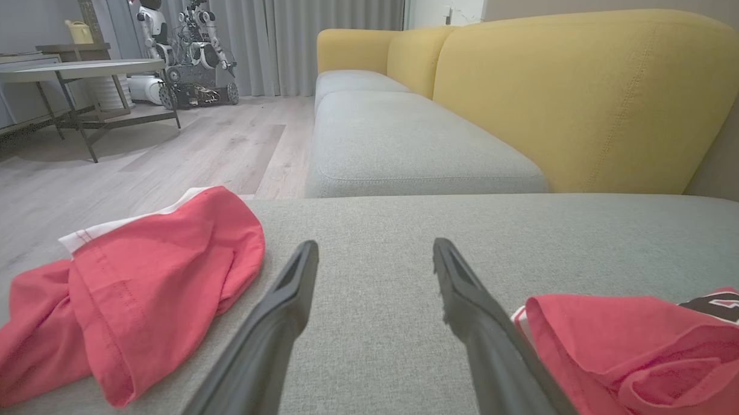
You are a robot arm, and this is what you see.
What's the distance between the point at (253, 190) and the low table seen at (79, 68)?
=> 42.6 in
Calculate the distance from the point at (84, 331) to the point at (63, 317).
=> 0.8 in
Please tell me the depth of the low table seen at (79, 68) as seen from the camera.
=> 55.1 in
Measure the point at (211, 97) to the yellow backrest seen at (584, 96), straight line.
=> 123.5 in
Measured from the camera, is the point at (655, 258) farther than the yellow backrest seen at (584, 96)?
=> no
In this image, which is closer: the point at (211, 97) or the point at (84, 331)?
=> the point at (84, 331)
